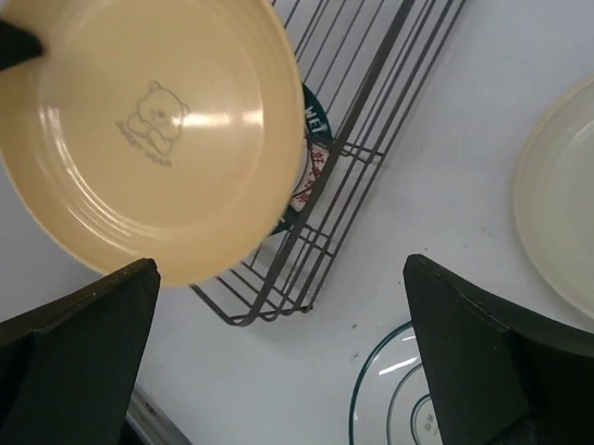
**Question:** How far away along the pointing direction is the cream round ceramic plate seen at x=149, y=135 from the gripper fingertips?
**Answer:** Close to 0.121 m.

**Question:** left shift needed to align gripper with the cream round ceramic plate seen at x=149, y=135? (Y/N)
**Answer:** Y

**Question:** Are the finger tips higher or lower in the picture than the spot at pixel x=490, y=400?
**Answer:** The finger tips are higher in the picture.

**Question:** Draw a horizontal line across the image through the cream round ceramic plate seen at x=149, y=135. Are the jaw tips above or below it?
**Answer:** In the image, the jaw tips are below the cream round ceramic plate seen at x=149, y=135.

